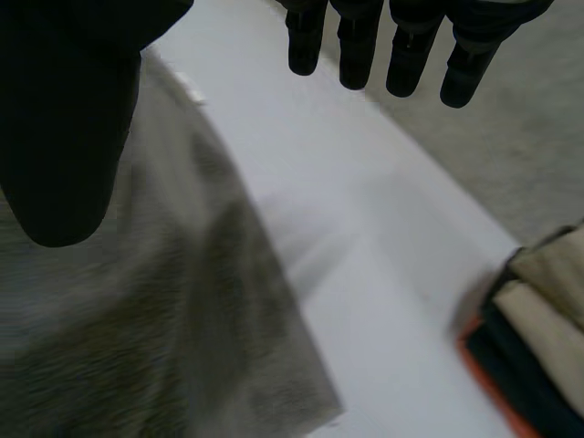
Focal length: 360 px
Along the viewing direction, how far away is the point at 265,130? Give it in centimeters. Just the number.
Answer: 41
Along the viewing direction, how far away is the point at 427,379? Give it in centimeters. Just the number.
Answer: 30
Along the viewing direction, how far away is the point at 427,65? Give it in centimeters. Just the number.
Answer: 64
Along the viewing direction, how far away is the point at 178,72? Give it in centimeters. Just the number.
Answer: 39
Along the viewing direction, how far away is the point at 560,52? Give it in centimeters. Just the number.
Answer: 54
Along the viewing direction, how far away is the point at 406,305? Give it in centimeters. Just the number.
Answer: 35
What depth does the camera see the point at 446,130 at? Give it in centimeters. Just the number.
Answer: 67
